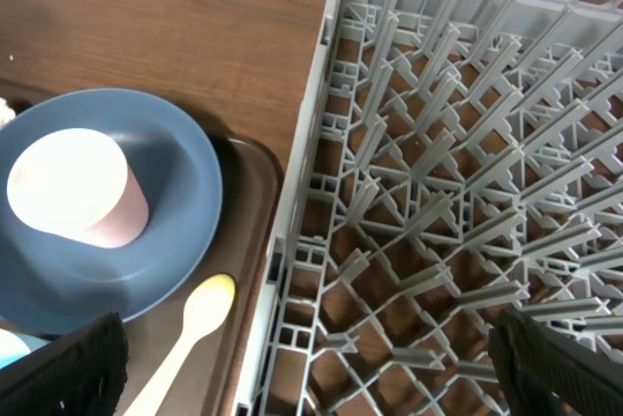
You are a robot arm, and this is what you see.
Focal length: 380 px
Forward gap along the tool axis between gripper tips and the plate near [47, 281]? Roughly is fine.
0.18m.

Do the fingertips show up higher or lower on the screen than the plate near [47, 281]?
Lower.

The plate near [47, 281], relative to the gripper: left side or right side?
Left.

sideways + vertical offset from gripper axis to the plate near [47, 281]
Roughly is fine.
0.21m to the left, then 0.11m down.

